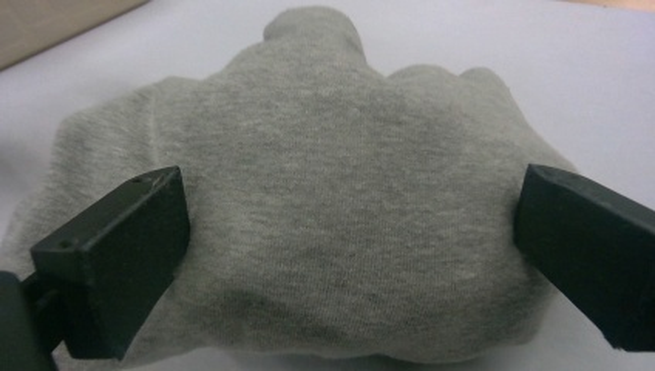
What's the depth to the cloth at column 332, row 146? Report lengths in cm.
8.1
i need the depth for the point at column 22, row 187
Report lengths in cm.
20.8
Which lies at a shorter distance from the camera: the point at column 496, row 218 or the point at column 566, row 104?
point at column 496, row 218
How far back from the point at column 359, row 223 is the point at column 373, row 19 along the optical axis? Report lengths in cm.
23.4
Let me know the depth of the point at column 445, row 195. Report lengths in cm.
8.1
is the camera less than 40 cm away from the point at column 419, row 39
Yes
